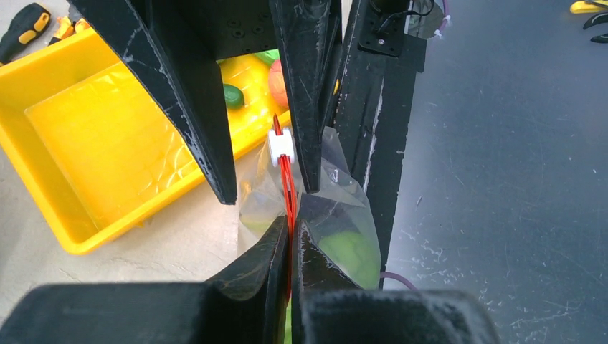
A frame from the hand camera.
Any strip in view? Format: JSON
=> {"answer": true}
